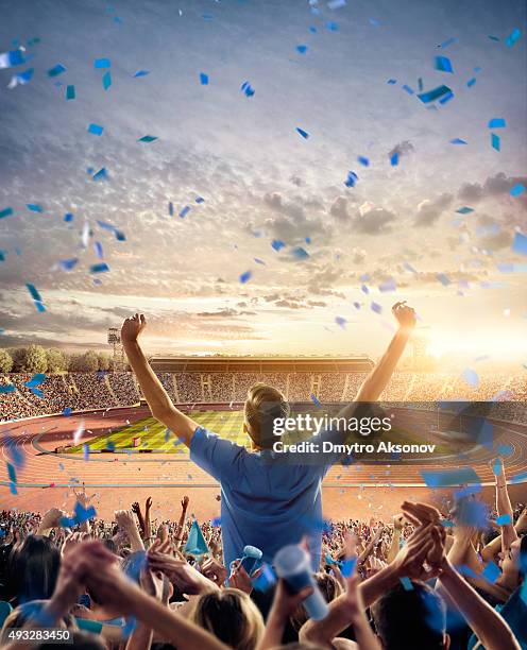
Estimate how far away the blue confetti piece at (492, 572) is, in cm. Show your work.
Opposite edges: (497, 564), (486, 580)
Real size ≈ 13.1 cm
Apparent size = √((497 - 486)² + (580 - 564)²) = 19 px
Focal length ≈ 450 px
Distance = focal length × real size / apparent size = 450 × 13.1 / 19 = 310.3 cm
